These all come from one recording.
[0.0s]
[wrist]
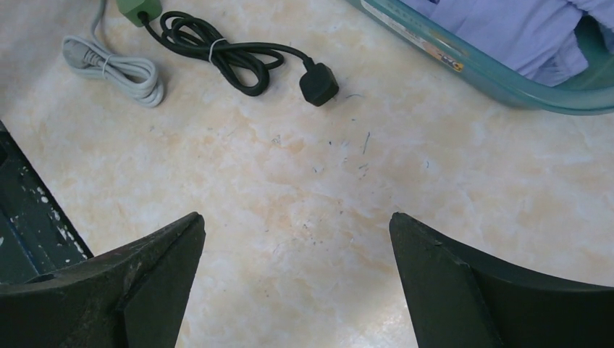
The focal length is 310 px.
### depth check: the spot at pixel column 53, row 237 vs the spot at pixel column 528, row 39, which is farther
It would be the spot at pixel column 53, row 237.

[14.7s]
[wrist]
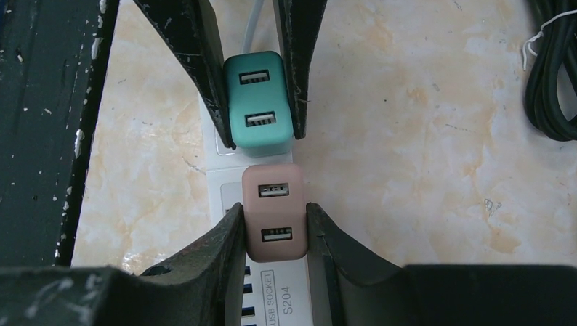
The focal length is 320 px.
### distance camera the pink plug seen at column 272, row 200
About 12.7 cm.

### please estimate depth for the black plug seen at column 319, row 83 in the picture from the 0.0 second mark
Roughly 31.7 cm from the viewpoint.

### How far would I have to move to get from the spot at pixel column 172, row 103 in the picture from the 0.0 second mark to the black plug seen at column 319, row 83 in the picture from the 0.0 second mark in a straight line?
It comes to 20.2 cm.

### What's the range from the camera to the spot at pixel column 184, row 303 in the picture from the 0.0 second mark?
Its depth is about 12.7 cm.

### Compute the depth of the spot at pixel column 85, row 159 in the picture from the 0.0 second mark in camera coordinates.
The depth is 41.8 cm.

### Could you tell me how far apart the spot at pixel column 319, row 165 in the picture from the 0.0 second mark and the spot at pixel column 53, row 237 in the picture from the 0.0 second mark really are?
The distance is about 36.6 cm.

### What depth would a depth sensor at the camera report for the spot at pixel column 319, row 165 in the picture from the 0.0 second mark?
I'd estimate 34.3 cm.

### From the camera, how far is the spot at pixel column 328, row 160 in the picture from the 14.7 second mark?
Approximately 20.6 cm.

